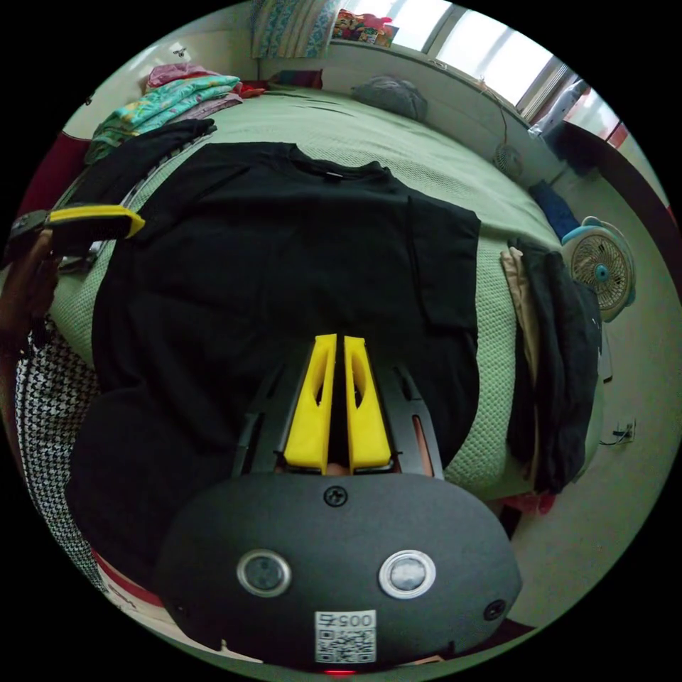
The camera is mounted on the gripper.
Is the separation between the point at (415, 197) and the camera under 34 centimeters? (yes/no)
Yes
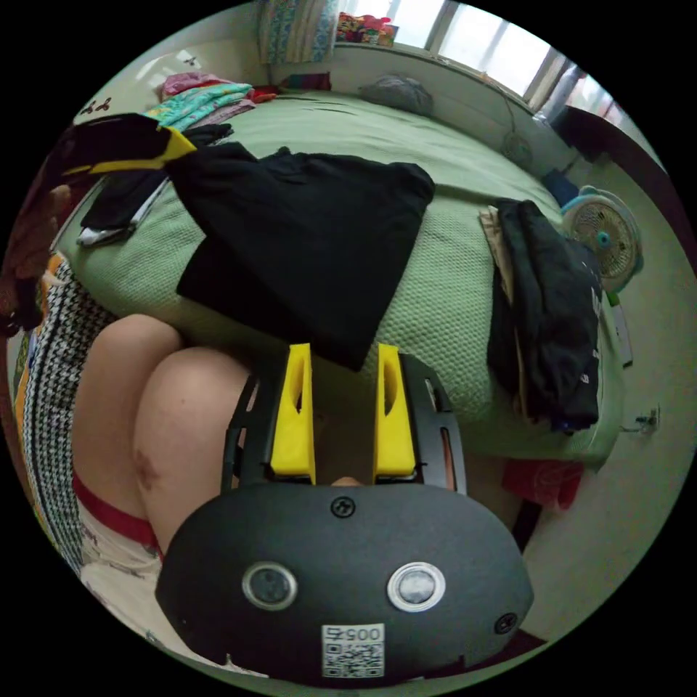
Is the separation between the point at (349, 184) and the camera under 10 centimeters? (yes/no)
No
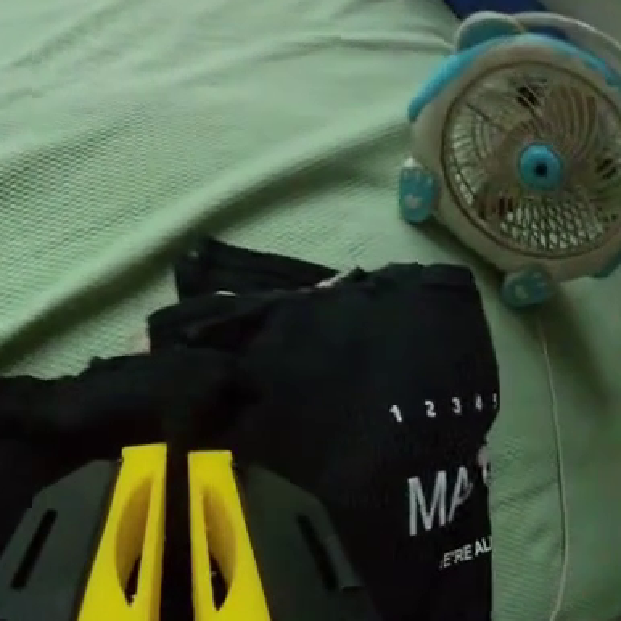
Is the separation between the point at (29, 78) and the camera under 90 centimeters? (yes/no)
Yes
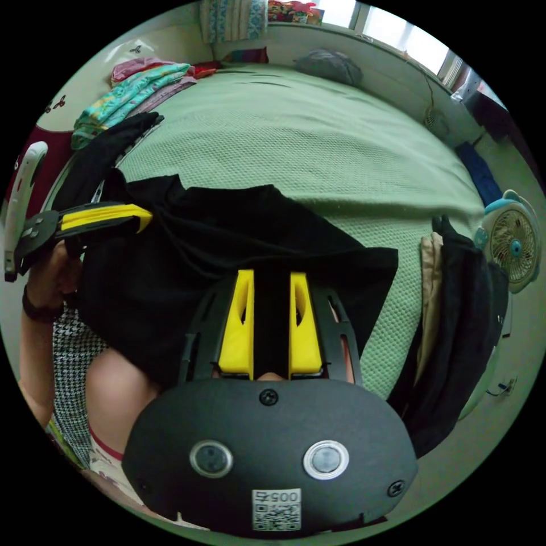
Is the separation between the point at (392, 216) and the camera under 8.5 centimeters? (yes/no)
No
